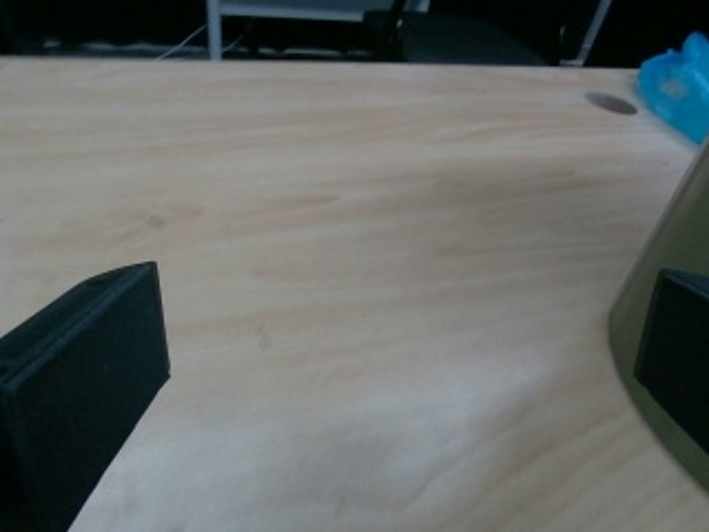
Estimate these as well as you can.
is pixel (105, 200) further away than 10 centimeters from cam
Yes
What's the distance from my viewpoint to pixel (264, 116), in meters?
Looks like 0.322 meters.
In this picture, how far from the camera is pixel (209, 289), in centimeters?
Around 20.0 centimeters.
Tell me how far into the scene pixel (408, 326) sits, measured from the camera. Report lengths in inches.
It's about 7.9 inches away.
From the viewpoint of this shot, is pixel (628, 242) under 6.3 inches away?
No
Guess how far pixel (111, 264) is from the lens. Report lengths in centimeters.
Approximately 20.2 centimeters.
